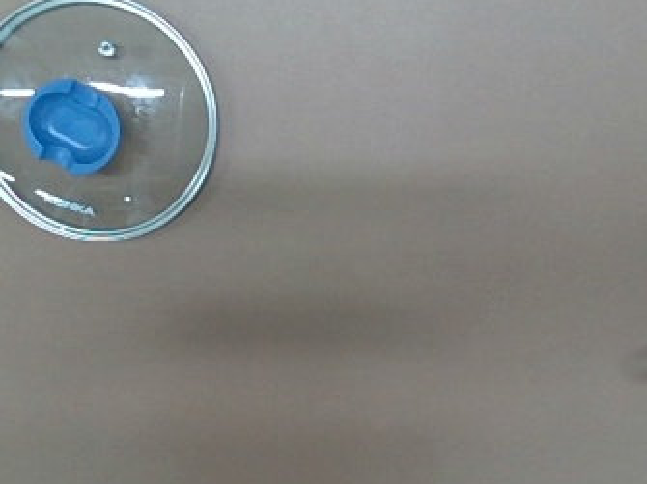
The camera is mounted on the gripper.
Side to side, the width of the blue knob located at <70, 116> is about six centimetres.
